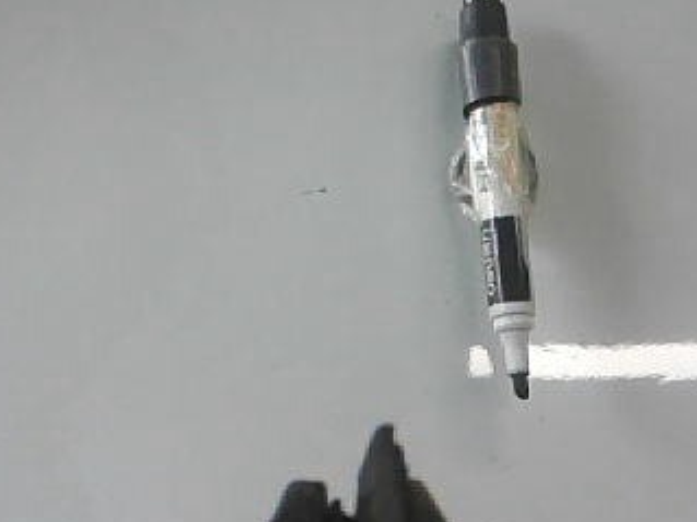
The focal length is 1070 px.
**Is the spot at (639, 265) in excess of 18 cm from the lens?**
yes

**What's the camera's distance to the spot at (359, 258) in cm?**
37.0 cm

**Report the depth value at the spot at (324, 149). (Unit: cm)**
37.8 cm

